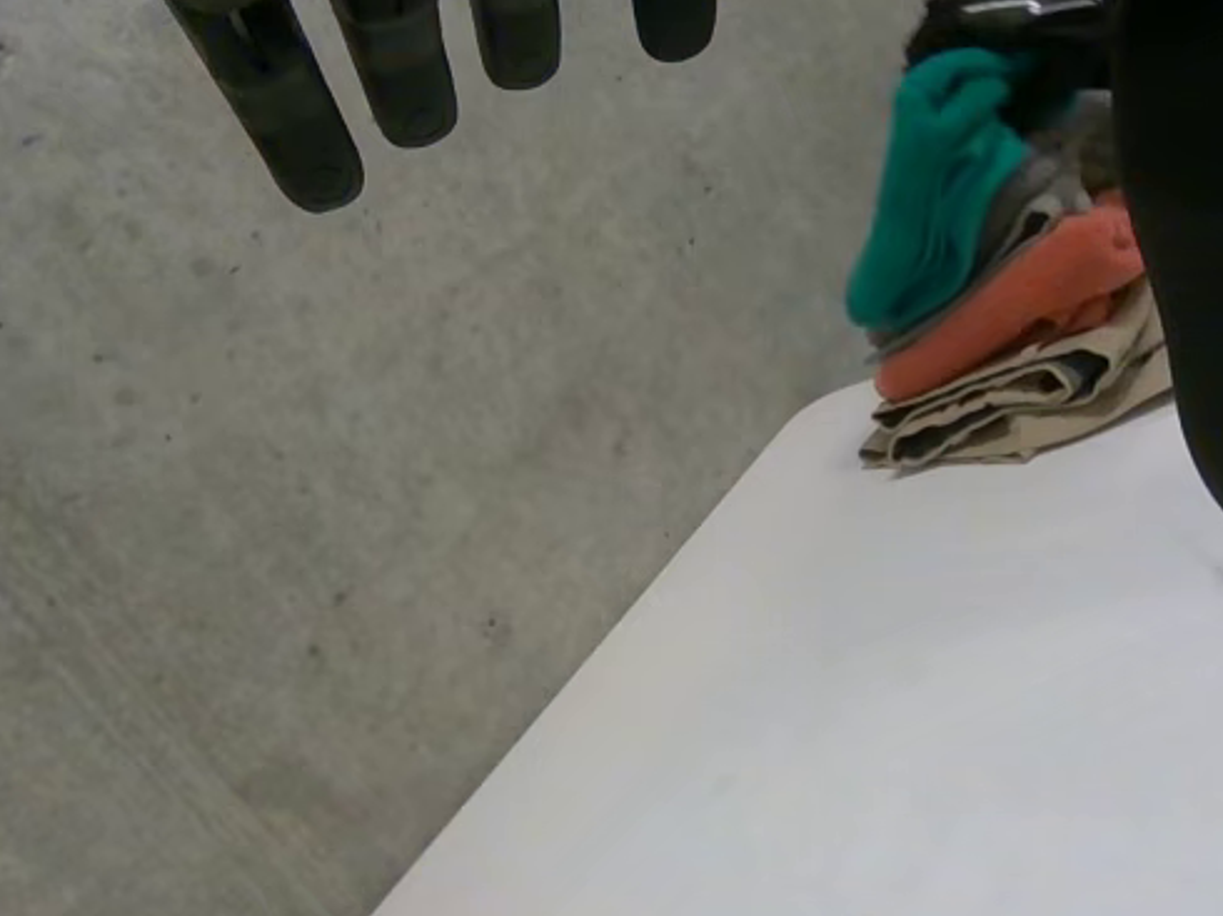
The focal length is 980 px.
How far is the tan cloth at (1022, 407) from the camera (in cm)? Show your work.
Real size: about 6.1 cm
Endpoints: (1001, 363), (1042, 448)
Apparent size = sqrt((1042 - 1001)^2 + (448 - 363)^2) = 94 px
Distance = focal length * real size / apparent size = 980 * 6.1 / 94 = 63.6 cm
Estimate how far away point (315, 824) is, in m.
0.621
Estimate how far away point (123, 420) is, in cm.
60.5
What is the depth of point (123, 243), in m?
0.631
